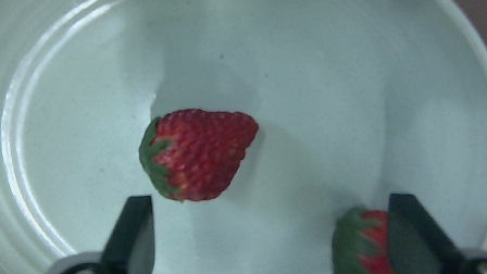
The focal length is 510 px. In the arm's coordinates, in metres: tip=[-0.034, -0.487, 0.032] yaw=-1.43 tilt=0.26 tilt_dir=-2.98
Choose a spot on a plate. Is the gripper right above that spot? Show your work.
Plate: pixel (140, 10)
Spot straight below the gripper: (267, 169)
Offset right in the picture ≈ -0.038 m
Offset up in the picture ≈ 0.061 m
Picture right, in the arm's axes = (cos(yaw), sin(yaw)) = (cos(-1.43), sin(-1.43)) = (0.140, -0.990)
Picture up, in the arm's axes = (-sin(yaw), cos(yaw)) = (0.990, 0.140)
Move = offset right × picture right + offset up × picture up = -0.038 × (0.140, -0.990) + 0.061 × (0.990, 0.140) = (0.055, 0.046) m
New position = tip + move = (-0.034, -0.487) + (0.055, 0.046) = (0.021, -0.441) m
Length of the move = √(0.055² + 0.046²) = 0.072 m
Lined up (within 0.02 m)? 0.072 ≥ 0.02, so no
